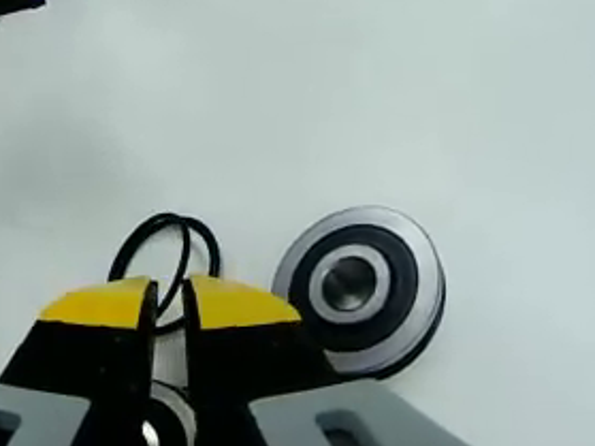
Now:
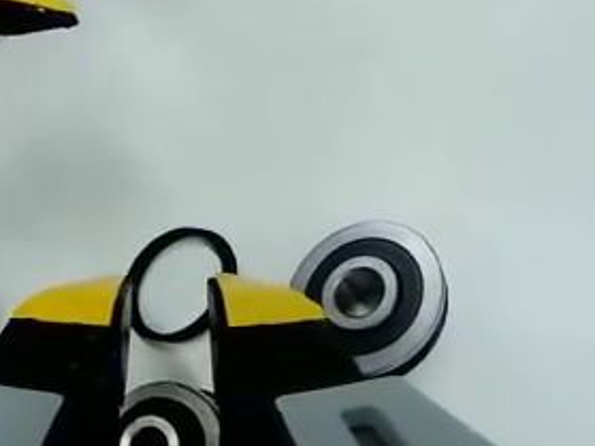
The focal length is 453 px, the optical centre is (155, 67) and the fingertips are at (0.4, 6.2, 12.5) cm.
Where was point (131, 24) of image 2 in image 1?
[116, 12]
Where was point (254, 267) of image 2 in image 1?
[236, 258]
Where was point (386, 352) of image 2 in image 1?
[380, 347]
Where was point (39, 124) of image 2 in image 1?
[22, 113]
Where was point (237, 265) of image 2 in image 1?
[219, 255]
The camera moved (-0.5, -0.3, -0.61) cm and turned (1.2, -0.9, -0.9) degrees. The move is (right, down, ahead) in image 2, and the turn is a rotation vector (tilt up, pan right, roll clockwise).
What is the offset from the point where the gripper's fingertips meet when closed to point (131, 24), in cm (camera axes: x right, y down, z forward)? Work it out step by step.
In image 1: (116, 12)
Lens distortion: small
Without the rotation = (116, 12) rotated by (-1.2, 0.9, 0.9) degrees = (124, 21)
Parallax in x = 124 − 131 = -7 px, too small to triangulate
Estimated depth ≈ 33.2 cm
Right of the camera = (x − centre x) × depth ÷ focal length = (131 − 155) × 33.2 ÷ 453 = -1.8 cm
Down from the camera = (y − centre y) × depth ÷ focal length = (24 − 67) × 33.2 ÷ 453 = -3.2 cm
Offset = (right, down, depth) − fingertips = (-1.8, -3.2, 33.2) − (0.4, 6.2, 12.5) = (-2.2, -9.4, 20.7) cm
Between the fingers? no
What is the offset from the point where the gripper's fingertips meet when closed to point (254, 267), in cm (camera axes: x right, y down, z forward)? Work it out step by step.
In image 1: (236, 258)
Lens distortion: noticeable, but triangulation still works here
Without the rotation = (236, 258) rotated by (-1.2, 0.9, 0.9) degrees = (241, 271)
Parallax in x = 241 − 254 = -13 px
Pixels from centre = 241 − 155 = 86 px
Depth = (focal length × move right − pixels from centre × move ahead) ÷ parallax = (453 × (-0.5) − 86 × (-0.61)) ÷ (-13) = (-226.5 − (-52.46)) ÷ (-13) = -174.04 ÷ (-13) = 13.4 cm
Right of the camera ≈ 3.2 cm
Down from the camera ≈ 6.5 cm
Offset = (right, down, depth) − fingertips = (3.2, 6.5, 13.4) − (0.4, 6.2, 12.5) = (2.8, 0.3, 0.9) cm
Between the fingers? maybe
